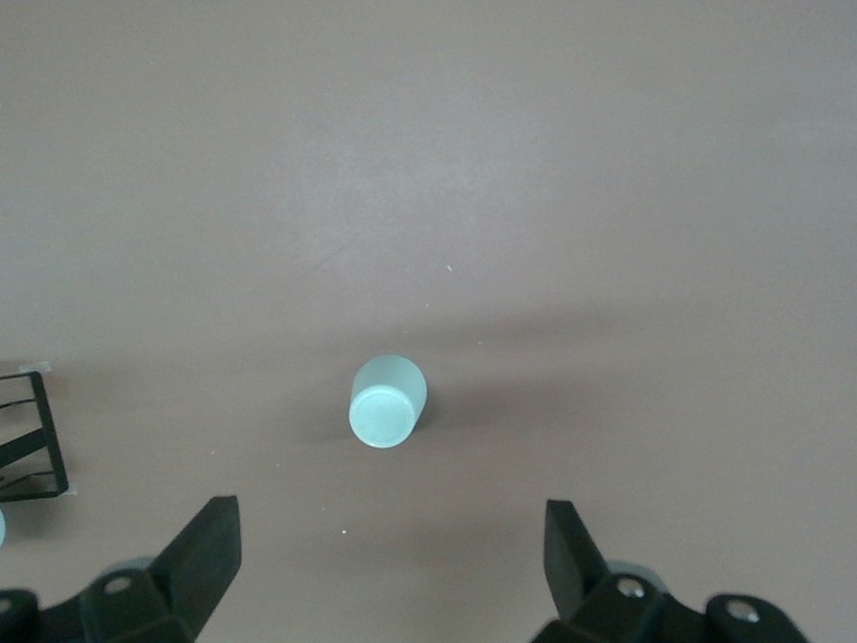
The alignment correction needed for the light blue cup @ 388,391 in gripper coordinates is 0.9 inches left and 1.2 inches down.
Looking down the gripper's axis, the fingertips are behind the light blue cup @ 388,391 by 10.7 inches.
